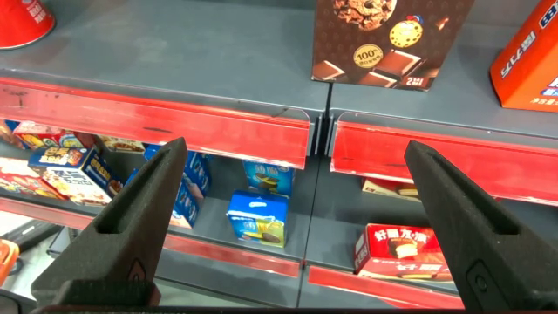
Of the point at (x=500, y=269) and the point at (x=553, y=186), which sits deeper in the scene? Answer: the point at (x=553, y=186)
the depth at the point at (x=298, y=65)? In meters, please. Answer: approx. 0.242 metres
does the point at (x=549, y=260) sit closer to the lens than the point at (x=34, y=115) does Answer: yes
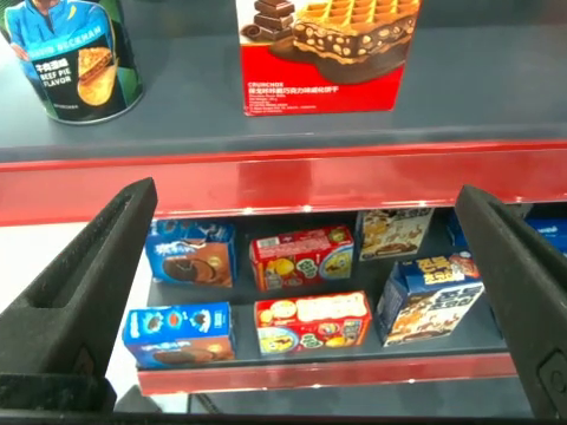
the depth at the point at (x=20, y=141)? In meters, please. Answer: approx. 0.228 metres
does the point at (x=345, y=53) sit closer to the lens than the point at (x=145, y=95) does Answer: yes
